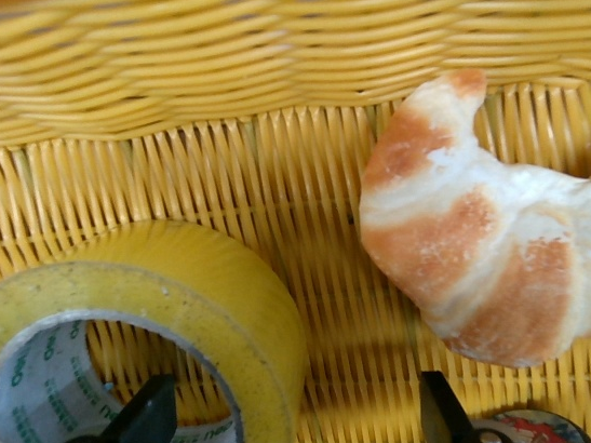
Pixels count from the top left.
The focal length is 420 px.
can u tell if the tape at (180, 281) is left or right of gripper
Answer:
Left
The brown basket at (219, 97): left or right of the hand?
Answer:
Left
